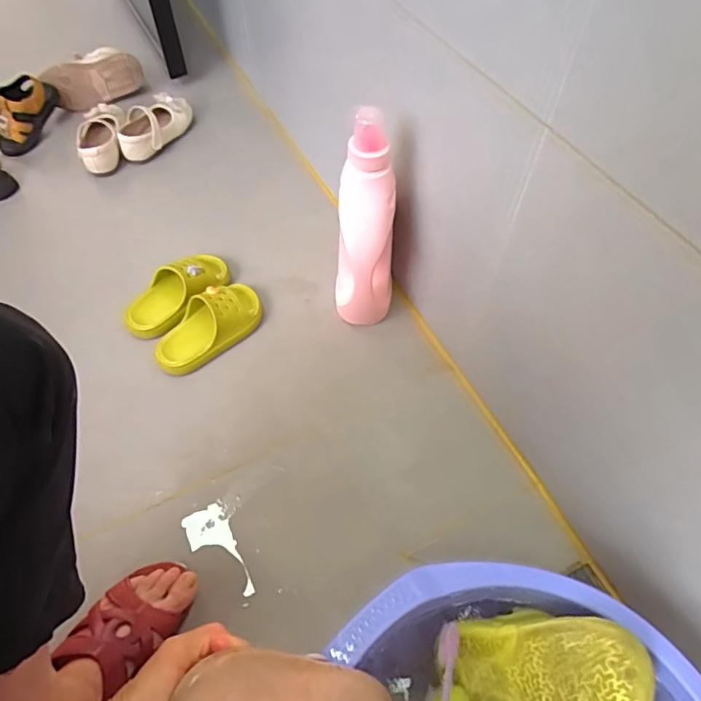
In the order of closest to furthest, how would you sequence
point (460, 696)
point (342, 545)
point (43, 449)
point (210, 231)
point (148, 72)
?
point (43, 449) < point (460, 696) < point (342, 545) < point (210, 231) < point (148, 72)

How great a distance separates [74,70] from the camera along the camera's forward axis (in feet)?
3.32

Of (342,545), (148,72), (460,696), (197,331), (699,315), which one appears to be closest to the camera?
(699,315)

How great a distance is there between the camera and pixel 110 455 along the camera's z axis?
683 millimetres

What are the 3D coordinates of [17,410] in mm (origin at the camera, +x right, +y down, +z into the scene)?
(-201, 36, 307)

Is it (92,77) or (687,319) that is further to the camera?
(92,77)

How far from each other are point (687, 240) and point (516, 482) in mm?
381

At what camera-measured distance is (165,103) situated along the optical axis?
1.00m

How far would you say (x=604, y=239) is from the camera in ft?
1.40

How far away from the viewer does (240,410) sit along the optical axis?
703 millimetres

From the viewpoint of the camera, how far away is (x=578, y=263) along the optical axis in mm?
459

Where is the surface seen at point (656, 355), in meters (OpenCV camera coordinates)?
(0.251, 0.004, 0.418)

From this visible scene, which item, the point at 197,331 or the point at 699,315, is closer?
the point at 699,315

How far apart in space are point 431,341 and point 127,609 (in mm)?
502

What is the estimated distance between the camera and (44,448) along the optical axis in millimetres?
316

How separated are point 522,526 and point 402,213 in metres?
0.45

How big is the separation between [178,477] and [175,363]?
158 mm

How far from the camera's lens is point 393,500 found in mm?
654

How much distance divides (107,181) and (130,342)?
0.40 metres

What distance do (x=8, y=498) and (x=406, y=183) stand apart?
57.4cm

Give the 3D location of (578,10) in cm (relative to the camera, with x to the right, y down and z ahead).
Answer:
(16.1, -24.0, 35.9)

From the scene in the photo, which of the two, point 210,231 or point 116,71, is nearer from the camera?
point 210,231

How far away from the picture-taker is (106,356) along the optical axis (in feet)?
2.51
